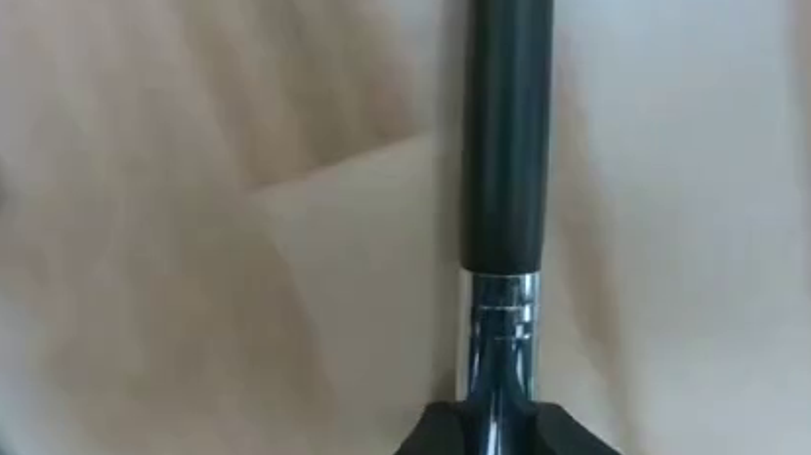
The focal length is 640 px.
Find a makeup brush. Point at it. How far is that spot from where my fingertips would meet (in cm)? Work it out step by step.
Where the fingertips would meet: pixel (495, 425), depth ≈ 10.9 cm
Makeup brush: pixel (499, 38), depth ≈ 8.8 cm
Ahead = object depth - fingertip depth = 8.8 - 10.9 = -2.1 cm
Right of the fingertips ≈ -0.1 cm
Down from the fingertips ≈ -5.7 cm
Straight-line distance = √(ahead² + right² + down²) = √((-2.1)² + (-0.1)² + (-5.7)²) = 6.1 cm
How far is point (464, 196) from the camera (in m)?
0.097
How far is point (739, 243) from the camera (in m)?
0.108
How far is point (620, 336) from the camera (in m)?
0.110
